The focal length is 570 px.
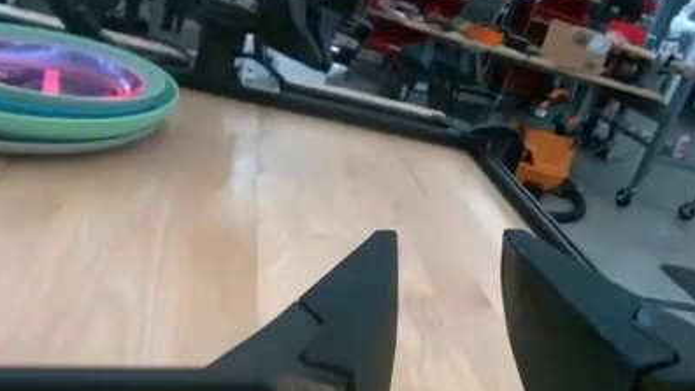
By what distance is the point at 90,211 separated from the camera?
1.393 ft

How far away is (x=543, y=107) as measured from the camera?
3.351 m

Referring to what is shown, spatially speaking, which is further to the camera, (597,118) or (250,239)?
(597,118)

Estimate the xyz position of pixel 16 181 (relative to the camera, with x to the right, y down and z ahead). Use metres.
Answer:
(-0.239, -0.011, 0.431)

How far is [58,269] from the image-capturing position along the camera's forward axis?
0.361 m

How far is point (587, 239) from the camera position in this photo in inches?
117.81

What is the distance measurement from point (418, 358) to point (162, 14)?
2.979 meters

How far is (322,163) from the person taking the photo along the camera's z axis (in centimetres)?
62.2

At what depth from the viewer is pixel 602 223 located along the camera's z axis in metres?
3.277

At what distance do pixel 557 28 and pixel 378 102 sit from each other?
2.887 meters

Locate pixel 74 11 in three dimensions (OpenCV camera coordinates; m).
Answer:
(-0.310, -0.210, 0.658)

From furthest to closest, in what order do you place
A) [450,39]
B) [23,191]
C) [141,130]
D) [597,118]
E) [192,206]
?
[597,118] → [450,39] → [141,130] → [192,206] → [23,191]

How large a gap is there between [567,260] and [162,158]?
48.7 centimetres

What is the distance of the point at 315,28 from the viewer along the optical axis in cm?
55.7

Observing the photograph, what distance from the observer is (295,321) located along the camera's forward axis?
0.071 metres

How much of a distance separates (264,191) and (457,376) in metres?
0.244

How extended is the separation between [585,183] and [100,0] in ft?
10.309

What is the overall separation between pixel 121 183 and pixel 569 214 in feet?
10.103

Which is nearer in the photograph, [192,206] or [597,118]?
[192,206]

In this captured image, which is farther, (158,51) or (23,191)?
(158,51)

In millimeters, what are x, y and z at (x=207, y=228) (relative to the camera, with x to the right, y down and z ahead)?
(-105, 25, 446)

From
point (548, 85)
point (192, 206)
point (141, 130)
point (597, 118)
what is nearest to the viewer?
point (192, 206)

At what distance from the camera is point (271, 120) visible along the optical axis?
70.4 cm
